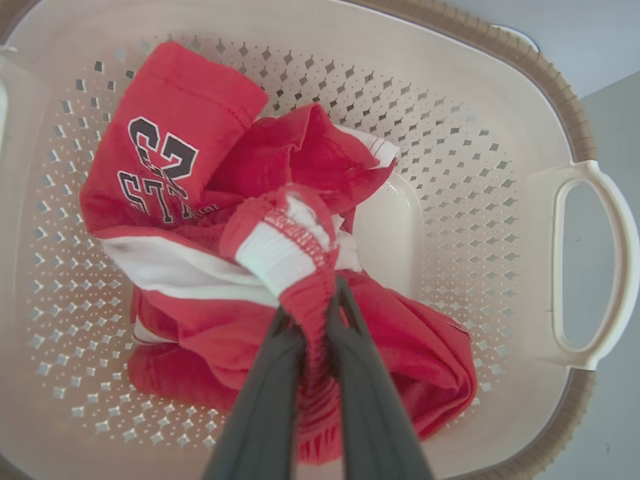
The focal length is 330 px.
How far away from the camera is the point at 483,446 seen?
0.173 meters

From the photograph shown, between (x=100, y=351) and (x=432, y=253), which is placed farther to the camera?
(x=432, y=253)

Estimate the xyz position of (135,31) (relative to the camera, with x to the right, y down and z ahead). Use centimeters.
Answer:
(-8.9, -10.0, 14.9)

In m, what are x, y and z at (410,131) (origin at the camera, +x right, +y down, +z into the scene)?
(0.062, -0.075, 0.222)

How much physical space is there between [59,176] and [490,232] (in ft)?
0.849

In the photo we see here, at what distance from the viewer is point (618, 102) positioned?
0.418 metres

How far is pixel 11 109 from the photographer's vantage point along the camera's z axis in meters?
0.138

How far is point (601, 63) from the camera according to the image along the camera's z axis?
18.9cm

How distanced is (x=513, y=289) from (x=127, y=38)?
9.81 inches

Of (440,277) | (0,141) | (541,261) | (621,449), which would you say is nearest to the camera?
(0,141)

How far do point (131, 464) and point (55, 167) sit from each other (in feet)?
0.518

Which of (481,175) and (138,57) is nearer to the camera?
(138,57)

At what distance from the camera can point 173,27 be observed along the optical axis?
153 mm

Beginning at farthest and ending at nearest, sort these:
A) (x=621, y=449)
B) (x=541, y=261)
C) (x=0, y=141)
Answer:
(x=621, y=449), (x=541, y=261), (x=0, y=141)

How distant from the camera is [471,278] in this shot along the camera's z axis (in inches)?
8.81

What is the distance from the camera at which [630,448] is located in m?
0.354

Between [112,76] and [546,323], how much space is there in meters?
0.268

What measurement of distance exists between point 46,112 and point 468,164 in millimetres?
244

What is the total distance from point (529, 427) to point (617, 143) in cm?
43.1

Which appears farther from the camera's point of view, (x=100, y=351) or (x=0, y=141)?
(x=100, y=351)

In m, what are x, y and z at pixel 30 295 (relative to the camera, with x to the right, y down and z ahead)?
(-0.148, 0.029, 0.161)

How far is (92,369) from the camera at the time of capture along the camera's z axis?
0.188m

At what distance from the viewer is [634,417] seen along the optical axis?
0.361m
